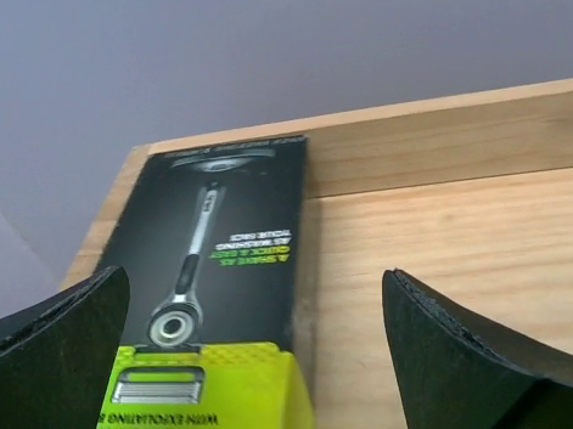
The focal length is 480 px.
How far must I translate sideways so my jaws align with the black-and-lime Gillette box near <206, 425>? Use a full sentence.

The left/right gap between the gripper fingers and the black-and-lime Gillette box near <206, 425> measures 1.7 cm to the left.

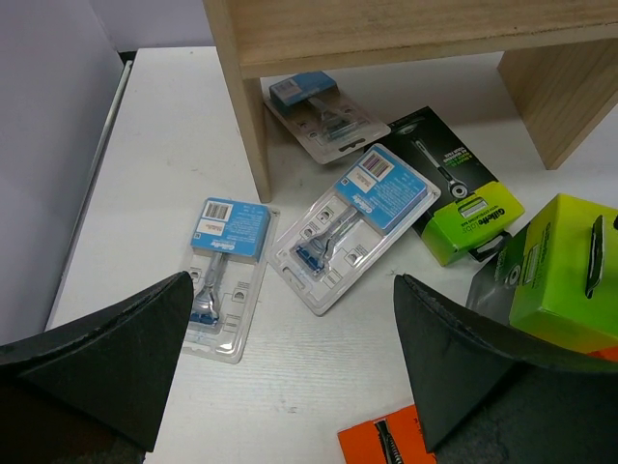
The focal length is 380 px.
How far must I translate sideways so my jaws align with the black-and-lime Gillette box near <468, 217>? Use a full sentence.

The left/right gap between the gripper fingers and the black-and-lime Gillette box near <468, 217> measures 18.1 cm to the right.

